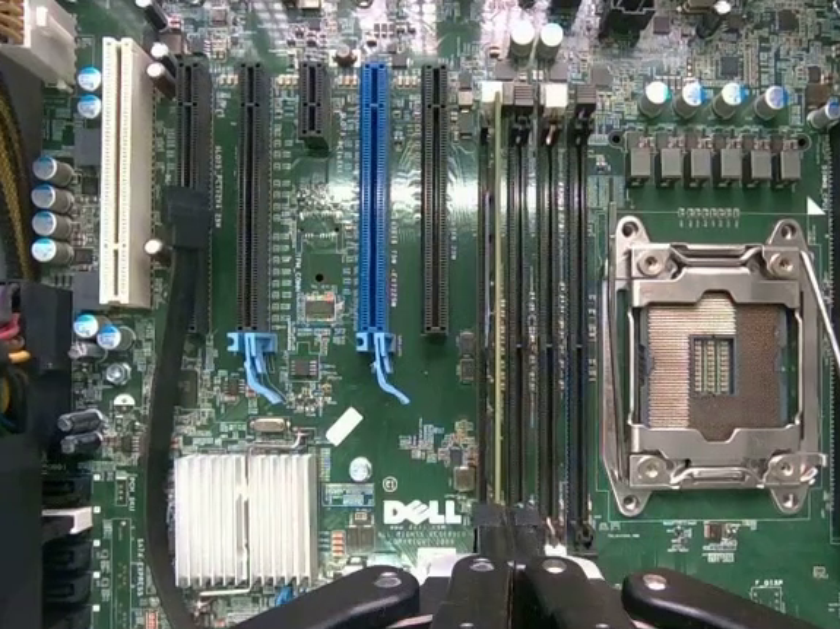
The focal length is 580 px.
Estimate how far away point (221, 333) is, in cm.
19.7
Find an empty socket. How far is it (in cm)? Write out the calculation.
Pixel: (712, 365)
Edges: (710, 244), (715, 488)
Apparent size = sqrt((715 - 710)^2 + (488 - 244)^2) = 244 px
Actual size: about 8.3 cm
Depth = focal length * actual size / apparent size = 580 * 8.3 / 244 = 19.7 cm
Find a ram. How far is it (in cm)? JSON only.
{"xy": [498, 292], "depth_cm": 19.7}
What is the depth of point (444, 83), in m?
0.19
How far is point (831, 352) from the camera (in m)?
0.20
